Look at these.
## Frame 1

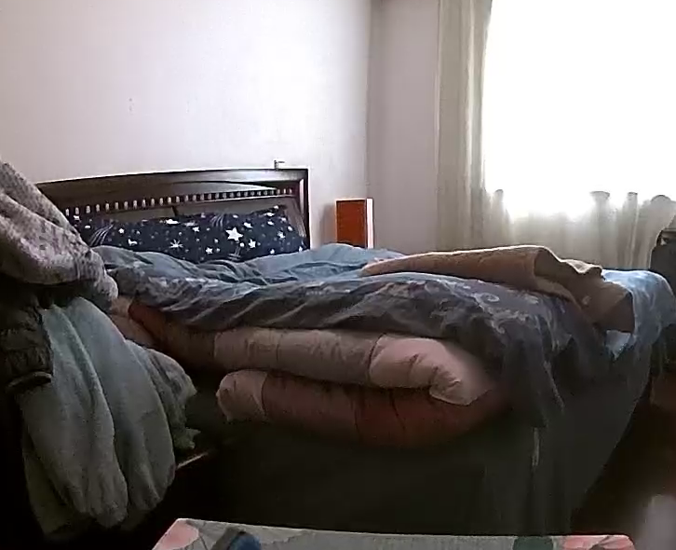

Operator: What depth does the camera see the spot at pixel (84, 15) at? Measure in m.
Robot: 2.25
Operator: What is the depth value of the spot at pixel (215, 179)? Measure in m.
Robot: 2.93
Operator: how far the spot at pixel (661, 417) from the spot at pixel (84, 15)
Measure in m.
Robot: 3.12
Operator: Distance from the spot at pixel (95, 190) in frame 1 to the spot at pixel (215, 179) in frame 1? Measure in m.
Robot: 0.71
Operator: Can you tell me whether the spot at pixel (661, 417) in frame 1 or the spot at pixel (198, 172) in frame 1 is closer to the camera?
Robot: spot at pixel (661, 417) in frame 1
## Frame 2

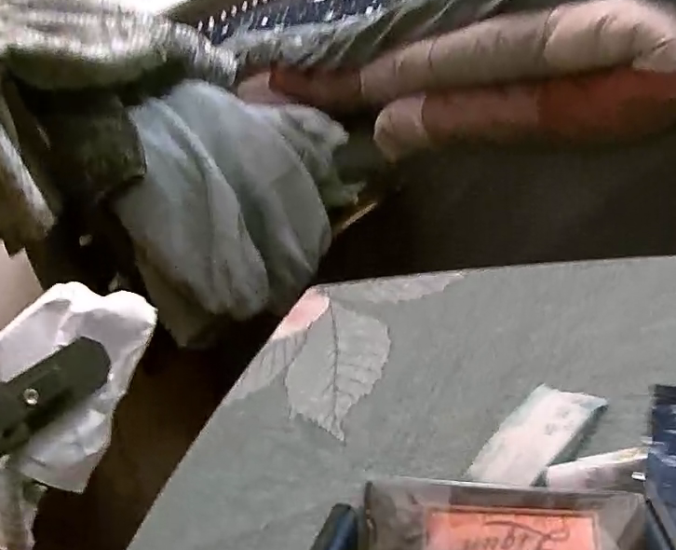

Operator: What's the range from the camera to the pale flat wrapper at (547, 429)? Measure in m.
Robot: 0.28
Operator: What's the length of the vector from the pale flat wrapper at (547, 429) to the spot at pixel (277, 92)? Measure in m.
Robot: 1.08
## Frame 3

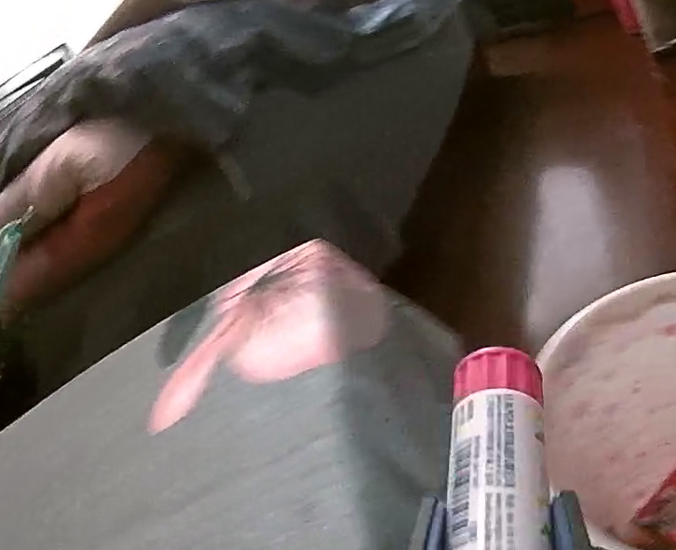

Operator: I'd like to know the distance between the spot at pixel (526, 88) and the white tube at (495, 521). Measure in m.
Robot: 2.08
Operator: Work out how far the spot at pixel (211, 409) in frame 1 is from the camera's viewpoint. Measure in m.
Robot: 1.11
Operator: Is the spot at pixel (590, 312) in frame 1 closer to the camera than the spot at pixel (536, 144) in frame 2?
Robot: nope
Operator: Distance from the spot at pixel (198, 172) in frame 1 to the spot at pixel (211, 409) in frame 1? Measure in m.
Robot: 1.95
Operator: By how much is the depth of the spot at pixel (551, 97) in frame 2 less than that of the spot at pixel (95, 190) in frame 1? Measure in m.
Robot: 1.77
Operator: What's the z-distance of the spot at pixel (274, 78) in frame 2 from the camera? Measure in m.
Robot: 1.22
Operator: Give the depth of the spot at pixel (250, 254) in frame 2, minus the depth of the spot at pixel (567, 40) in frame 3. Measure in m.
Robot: -1.45
